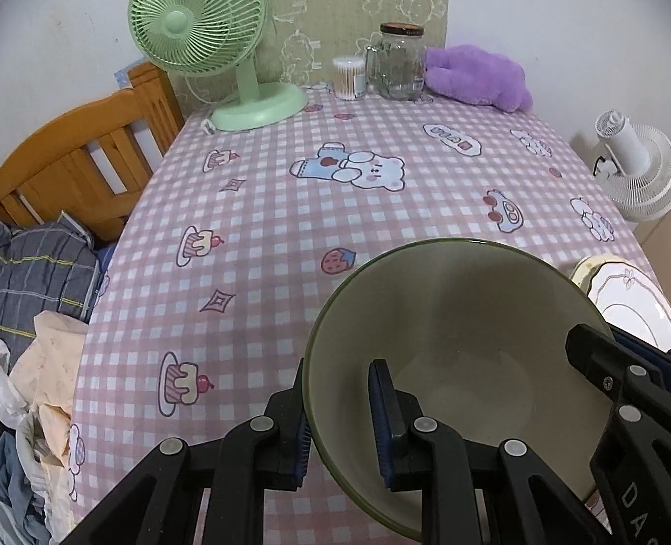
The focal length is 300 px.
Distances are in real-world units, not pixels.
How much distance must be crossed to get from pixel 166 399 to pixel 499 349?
238 mm

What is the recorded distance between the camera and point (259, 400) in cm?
20.0

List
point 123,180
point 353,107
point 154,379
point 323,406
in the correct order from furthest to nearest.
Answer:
point 123,180 → point 353,107 → point 154,379 → point 323,406

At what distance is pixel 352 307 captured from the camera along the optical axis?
0.397 ft

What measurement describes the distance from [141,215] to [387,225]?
1.006 feet

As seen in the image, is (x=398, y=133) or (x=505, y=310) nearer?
(x=505, y=310)

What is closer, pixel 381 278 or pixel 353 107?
pixel 381 278

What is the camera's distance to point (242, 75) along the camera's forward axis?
1.308ft

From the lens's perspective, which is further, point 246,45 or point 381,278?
point 246,45

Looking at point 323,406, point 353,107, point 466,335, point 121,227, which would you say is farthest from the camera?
point 121,227

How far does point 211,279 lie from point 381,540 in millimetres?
256

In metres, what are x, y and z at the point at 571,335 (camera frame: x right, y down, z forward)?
(0.104, 0.026, 0.100)

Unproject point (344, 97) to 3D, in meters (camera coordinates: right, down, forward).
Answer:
(0.014, -0.306, 0.459)

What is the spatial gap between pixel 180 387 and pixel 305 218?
196mm

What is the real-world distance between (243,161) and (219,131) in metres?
0.130

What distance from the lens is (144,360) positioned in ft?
0.711

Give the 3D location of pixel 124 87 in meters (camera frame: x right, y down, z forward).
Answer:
(-0.456, -0.409, 0.433)

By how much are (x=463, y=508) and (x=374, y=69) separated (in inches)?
21.59

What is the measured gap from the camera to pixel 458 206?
299 millimetres

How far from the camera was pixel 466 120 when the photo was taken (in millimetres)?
421

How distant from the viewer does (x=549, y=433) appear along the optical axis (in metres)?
0.093

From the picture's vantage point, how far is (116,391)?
0.655 feet

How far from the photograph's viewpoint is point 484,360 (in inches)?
5.28
